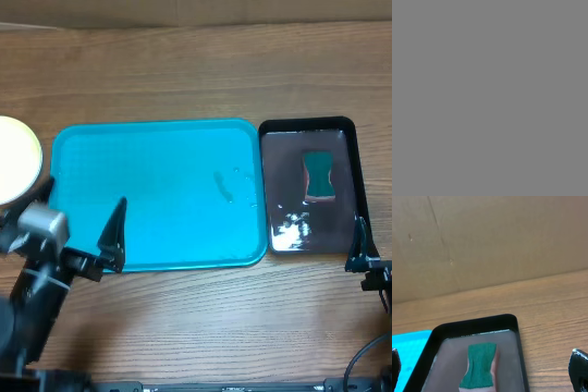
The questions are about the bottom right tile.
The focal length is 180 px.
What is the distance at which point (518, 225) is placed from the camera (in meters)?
0.537

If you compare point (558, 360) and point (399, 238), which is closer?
point (558, 360)

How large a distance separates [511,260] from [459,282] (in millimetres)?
201

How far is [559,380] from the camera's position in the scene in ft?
0.889

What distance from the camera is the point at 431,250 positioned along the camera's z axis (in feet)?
1.906

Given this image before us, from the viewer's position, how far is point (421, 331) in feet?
1.445

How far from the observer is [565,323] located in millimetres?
381

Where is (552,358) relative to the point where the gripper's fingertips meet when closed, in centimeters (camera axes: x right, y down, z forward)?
(11.1, 7.8, 21.3)

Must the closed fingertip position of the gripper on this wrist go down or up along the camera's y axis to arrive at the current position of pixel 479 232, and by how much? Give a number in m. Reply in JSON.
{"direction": "up", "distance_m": 0.226}

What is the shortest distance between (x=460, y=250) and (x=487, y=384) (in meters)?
0.434

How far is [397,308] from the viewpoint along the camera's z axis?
640 mm

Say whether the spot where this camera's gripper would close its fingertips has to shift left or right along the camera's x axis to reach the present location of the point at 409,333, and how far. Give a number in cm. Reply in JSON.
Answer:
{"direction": "left", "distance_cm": 20.4}

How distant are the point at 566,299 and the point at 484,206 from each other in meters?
0.347

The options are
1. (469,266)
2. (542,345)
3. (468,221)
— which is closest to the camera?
(542,345)

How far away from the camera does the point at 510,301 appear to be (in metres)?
0.516

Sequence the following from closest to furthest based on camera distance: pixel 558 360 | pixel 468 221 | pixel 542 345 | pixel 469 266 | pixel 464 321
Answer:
1. pixel 558 360
2. pixel 542 345
3. pixel 464 321
4. pixel 468 221
5. pixel 469 266

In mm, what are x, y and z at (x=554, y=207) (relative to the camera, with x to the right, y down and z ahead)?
(183, -249, 509)

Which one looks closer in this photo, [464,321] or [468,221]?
[464,321]

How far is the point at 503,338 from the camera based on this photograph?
376 millimetres

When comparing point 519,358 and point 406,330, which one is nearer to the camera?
point 519,358

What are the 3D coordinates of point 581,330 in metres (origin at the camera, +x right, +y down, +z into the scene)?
(0.181, 0.072, 0.356)

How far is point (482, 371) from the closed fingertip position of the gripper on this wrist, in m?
0.203

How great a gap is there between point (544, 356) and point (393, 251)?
1.852 feet

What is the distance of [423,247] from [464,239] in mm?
141

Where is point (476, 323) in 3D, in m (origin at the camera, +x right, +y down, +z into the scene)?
(-0.031, 0.066, 0.394)

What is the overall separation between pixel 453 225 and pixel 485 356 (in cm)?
41.1

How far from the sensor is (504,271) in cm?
61.3
